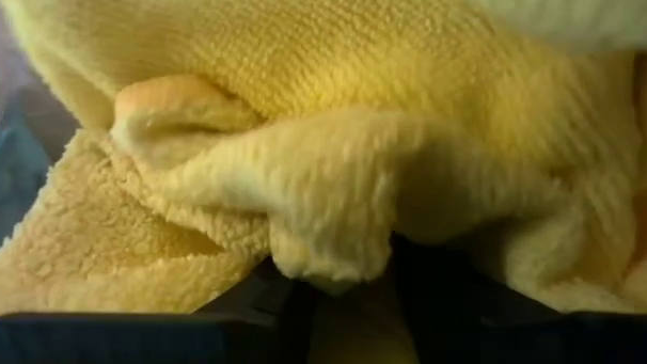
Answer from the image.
Estimate how far from the lens pixel <490, 207> is. Reply in plain English. 6.8 cm, roughly.
Let me know the depth of pixel <146, 33>. Reply in plain English. 7.5 cm.
Pixel <477, 265> is how far from the camera? Reply in plain English. The camera is 7.7 cm from pixel <477, 265>.
Say the depth of pixel <138, 27>. Reply in plain English. The camera is 7.4 cm from pixel <138, 27>.
For this image, is pixel <232, 234> less than 20 cm away from the camera? Write 1 for yes and 0 for no. 1
how far away is pixel <285, 297> from the camera in this shot
Reply in plain English. Around 6.4 cm.
